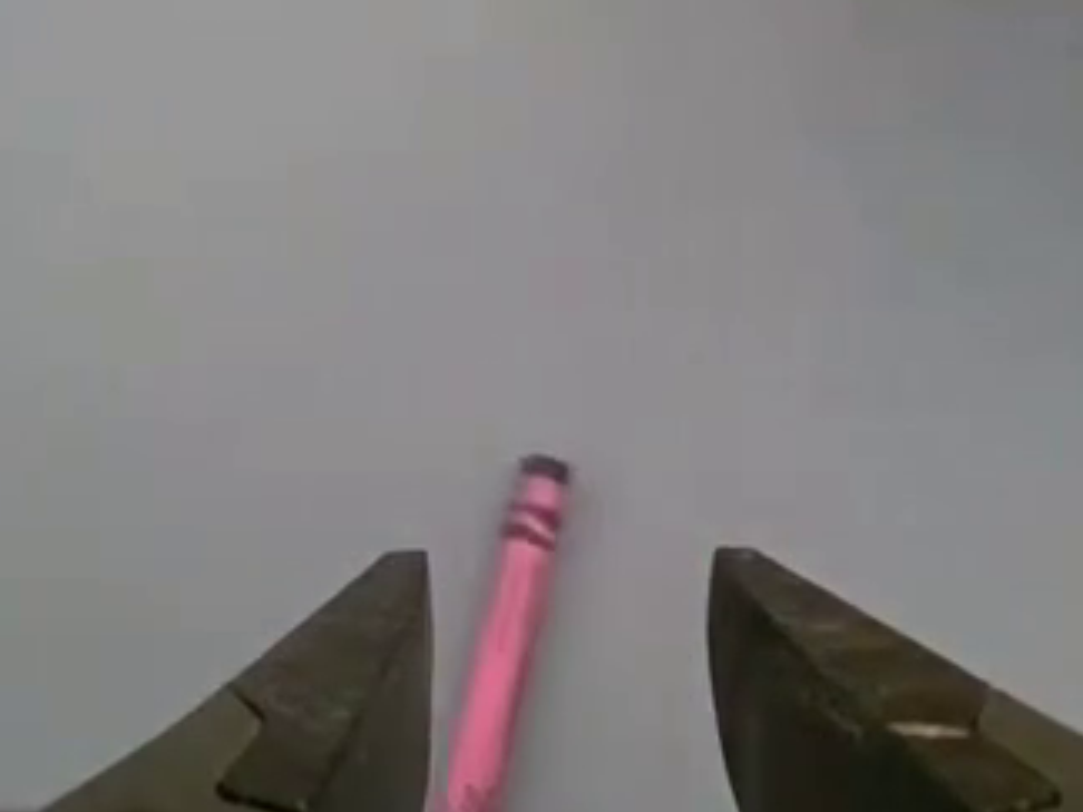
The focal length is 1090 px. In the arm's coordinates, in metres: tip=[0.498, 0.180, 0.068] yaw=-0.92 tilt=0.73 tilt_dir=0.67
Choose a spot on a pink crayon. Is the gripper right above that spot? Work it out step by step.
Pink crayon: at (493, 706)
Spot straight below the gripper: (545, 698)
Error right in the image ≈ -0.008 m
Error up in the image ≈ -0.003 m
Image right, in the arm's axes = (cos(yaw), sin(yaw)) = (cos(-0.92), sin(-0.92)) = (0.606, -0.796)
Image up, in the arm's axes = (-sin(yaw), cos(yaw)) = (0.796, 0.606)
Move = error right * image right + error up * image up = -0.008 * (0.606, -0.796) + (-0.003) * (0.796, 0.606) = (-0.007, 0.005) m
Goal = tip + move = (0.498, 0.180) + (-0.007, 0.005) = (0.491, 0.185) m
Length of the move = sqrt((-0.007)^2 + 0.005^2) = 0.009 m
Lined up (within 0.02 m)? 0.009 < 0.02, so yes
